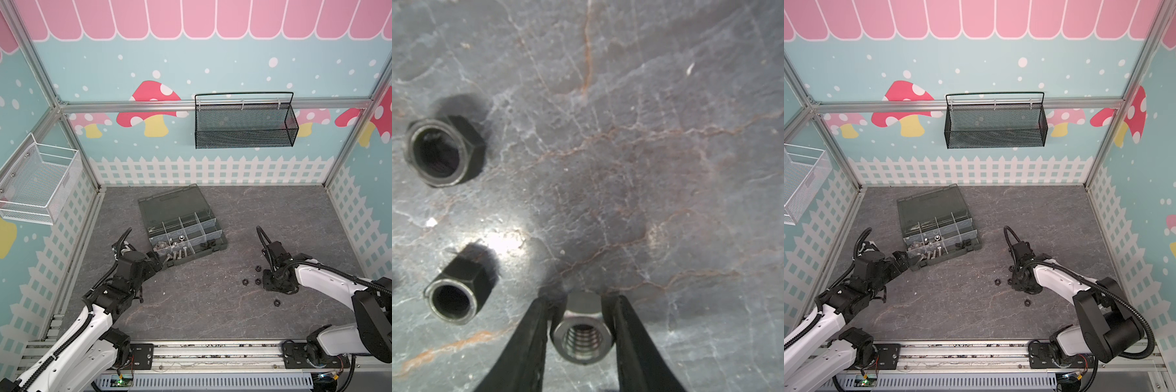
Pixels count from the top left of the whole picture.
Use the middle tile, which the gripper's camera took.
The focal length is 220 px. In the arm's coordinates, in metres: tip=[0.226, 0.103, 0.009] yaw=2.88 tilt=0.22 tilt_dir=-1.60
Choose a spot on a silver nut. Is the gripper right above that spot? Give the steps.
Silver nut: pixel (583, 335)
Going straight down, the gripper lands at: (578, 313)
Offset right in the image ≈ 0.002 m
Offset up in the image ≈ -0.009 m
Image right, in the arm's axes = (cos(yaw), sin(yaw)) = (cos(2.88), sin(2.88)) = (-0.966, 0.259)
Image up, in the arm's axes = (-sin(yaw), cos(yaw)) = (-0.259, -0.966)
Move = offset right · image right + offset up · image up = 0.002 · (-0.966, 0.259) + (-0.009) · (-0.259, -0.966) = (0.000, 0.009) m
Target = tip + move = (0.226, 0.103) + (0.000, 0.009) = (0.226, 0.112) m
Distance to move = √(0.000² + 0.009²) = 0.009 m
Lined up (within 0.02 m)? 0.009 < 0.02, so yes
